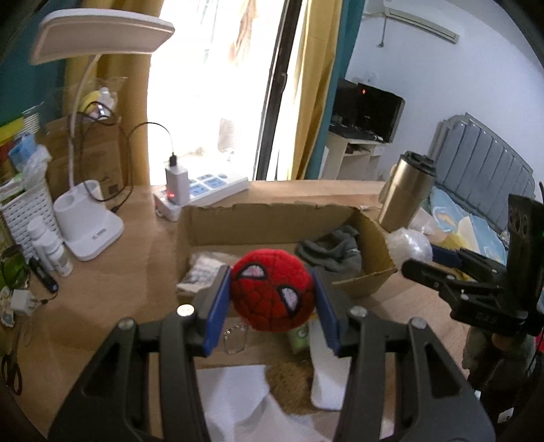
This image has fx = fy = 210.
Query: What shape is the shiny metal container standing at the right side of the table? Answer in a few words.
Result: A tall cylinder
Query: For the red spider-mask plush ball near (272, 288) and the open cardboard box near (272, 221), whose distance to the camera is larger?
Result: The open cardboard box
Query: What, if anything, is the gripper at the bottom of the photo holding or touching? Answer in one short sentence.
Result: It is holding a red ball with black and white markings.
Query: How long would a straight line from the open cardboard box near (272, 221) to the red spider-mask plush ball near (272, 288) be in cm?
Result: 18.9 centimeters
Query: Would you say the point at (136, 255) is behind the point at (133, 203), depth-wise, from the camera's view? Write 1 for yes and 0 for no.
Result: 0
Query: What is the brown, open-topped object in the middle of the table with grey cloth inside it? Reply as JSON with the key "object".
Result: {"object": "cardboard box"}
